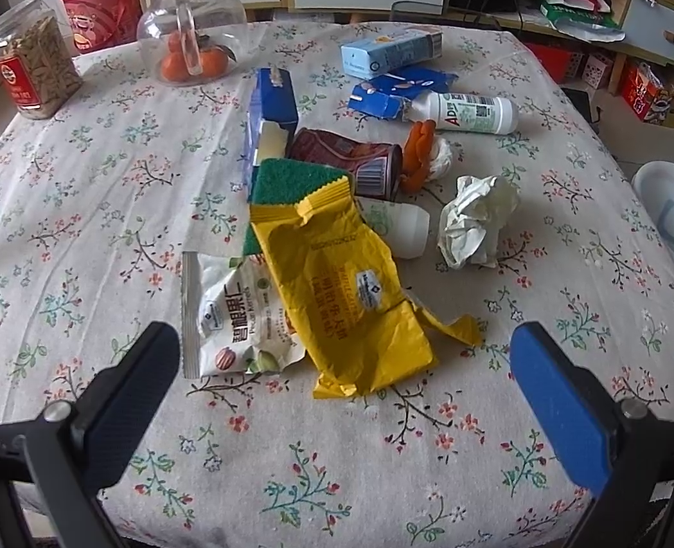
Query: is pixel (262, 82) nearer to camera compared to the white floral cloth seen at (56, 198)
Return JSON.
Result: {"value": true}
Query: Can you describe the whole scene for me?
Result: A two-fingered gripper reaches over a table covered with a flower-patterned cloth. In the middle is a pile of wrappers, boxes, a can, a bottle and crumpled paper. Further back are a jar and a clear container with orange fruit inside.
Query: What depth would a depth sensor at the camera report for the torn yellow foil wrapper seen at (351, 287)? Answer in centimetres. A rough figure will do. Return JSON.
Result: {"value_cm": 21}
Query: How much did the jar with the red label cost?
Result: Can't tell from the photo.
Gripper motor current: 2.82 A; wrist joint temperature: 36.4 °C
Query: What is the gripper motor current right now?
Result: The gripper motor current is 2.82 A.
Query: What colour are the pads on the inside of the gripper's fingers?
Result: Blue.
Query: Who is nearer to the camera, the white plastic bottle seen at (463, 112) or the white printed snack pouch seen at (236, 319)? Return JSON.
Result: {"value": "white printed snack pouch"}
